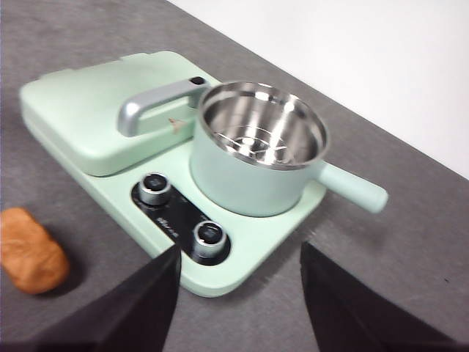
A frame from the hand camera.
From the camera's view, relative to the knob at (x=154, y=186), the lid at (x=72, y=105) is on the left.
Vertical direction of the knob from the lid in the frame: down
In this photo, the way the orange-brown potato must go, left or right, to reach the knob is right.
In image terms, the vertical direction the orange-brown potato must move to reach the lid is up.
